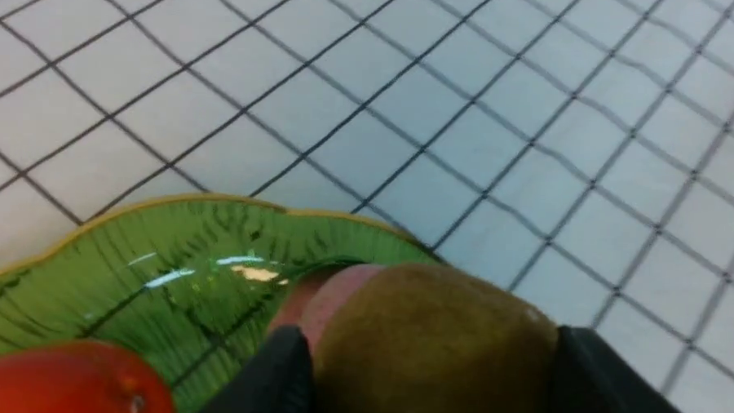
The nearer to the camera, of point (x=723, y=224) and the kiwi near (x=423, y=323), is the kiwi near (x=423, y=323).
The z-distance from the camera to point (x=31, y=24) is 40.6 cm.
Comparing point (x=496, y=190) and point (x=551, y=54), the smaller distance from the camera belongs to point (x=496, y=190).
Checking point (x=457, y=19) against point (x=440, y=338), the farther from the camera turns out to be point (x=457, y=19).
